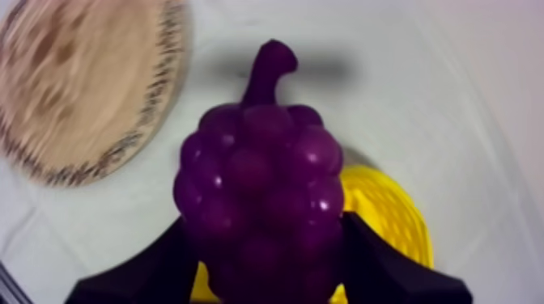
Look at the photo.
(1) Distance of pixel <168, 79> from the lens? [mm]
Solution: It's 311 millimeters away.
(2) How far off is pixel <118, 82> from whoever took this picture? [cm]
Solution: That's 31.1 centimeters.
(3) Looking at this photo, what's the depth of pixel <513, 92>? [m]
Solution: 0.372 meters, roughly.
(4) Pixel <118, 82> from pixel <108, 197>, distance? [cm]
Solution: It's about 13.1 centimeters.
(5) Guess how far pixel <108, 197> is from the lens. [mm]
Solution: Somewhere near 319 millimeters.
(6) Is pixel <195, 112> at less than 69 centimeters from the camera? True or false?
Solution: true
